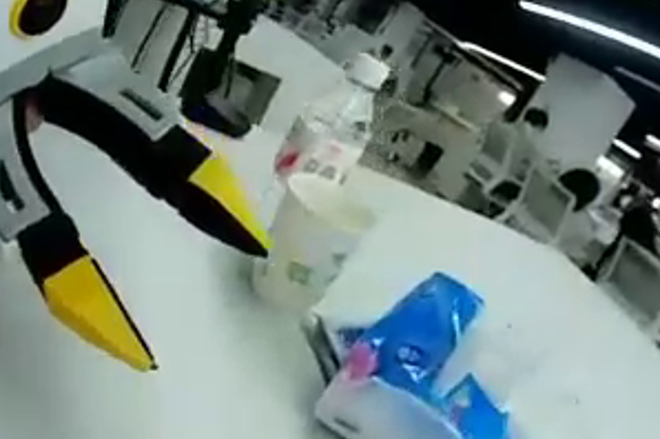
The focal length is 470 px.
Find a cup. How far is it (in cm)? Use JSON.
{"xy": [320, 225], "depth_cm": 30.0}
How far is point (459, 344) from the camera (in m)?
0.251
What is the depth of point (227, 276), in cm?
34.0
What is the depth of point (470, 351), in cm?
24.4
